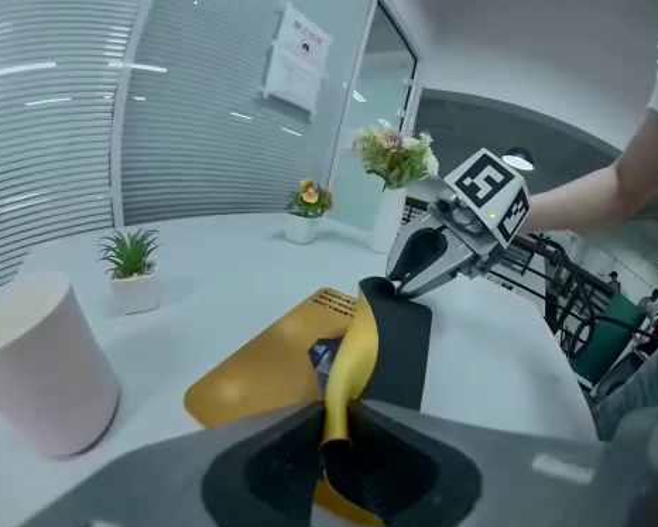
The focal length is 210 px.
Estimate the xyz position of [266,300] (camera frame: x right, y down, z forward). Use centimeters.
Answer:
(-8.0, 4.6, 26.2)

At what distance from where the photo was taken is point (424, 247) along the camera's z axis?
0.905ft

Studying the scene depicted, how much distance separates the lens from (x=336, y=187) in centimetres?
152.4

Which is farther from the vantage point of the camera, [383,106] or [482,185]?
[383,106]

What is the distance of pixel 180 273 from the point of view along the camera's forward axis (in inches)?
11.04

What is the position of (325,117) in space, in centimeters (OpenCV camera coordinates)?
(-2.0, -80.0, 108.2)

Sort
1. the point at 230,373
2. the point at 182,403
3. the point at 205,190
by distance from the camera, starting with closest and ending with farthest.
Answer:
the point at 182,403
the point at 230,373
the point at 205,190

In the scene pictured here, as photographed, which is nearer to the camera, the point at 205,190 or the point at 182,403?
the point at 182,403

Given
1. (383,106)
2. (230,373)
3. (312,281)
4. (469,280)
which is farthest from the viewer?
(383,106)

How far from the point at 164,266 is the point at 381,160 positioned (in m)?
0.488

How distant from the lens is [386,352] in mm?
165

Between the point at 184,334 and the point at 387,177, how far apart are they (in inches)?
20.31

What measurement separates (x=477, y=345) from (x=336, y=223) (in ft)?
2.286

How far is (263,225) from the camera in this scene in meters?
0.616

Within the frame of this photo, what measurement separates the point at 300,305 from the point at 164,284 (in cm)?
18.9

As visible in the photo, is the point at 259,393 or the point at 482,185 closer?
the point at 259,393

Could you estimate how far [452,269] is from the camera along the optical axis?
0.725 feet

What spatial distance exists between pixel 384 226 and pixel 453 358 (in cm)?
40.1

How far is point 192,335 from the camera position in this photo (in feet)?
0.583

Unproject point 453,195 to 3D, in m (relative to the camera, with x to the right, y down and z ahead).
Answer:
(0.142, -0.082, 0.224)

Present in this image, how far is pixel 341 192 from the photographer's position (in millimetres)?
1618

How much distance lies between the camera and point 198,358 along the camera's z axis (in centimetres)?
15.5

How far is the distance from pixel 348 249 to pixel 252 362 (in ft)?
1.382
